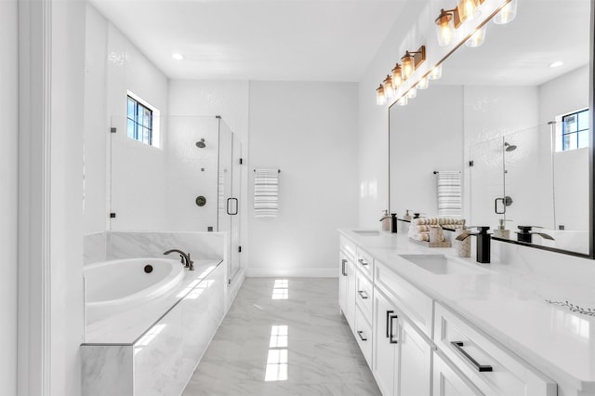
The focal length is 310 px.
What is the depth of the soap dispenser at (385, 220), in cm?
289.1
